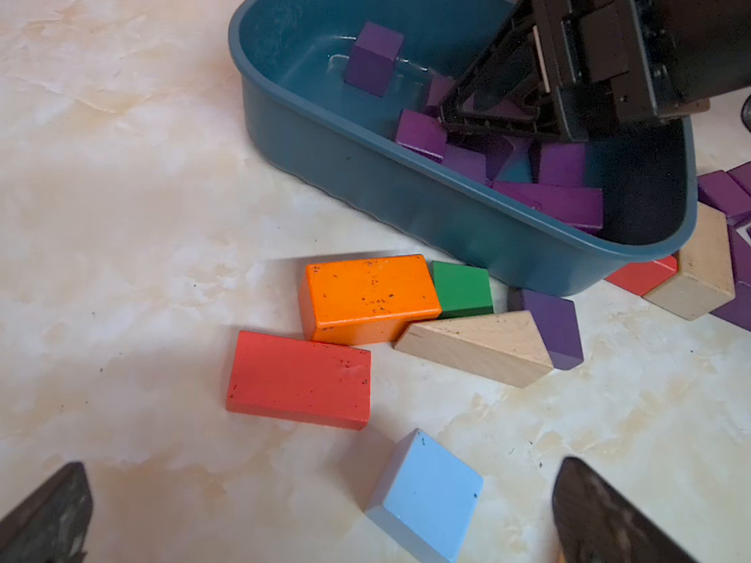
To approach the single purple brick at [554, 324], should a gripper at the image's centre head left or right in the picture? Answer: right
If we keep only the pixel columns to the left of the single purple brick at [554, 324]'s center, is the light-blue block at [427, 494]'s center kept? Answer: yes
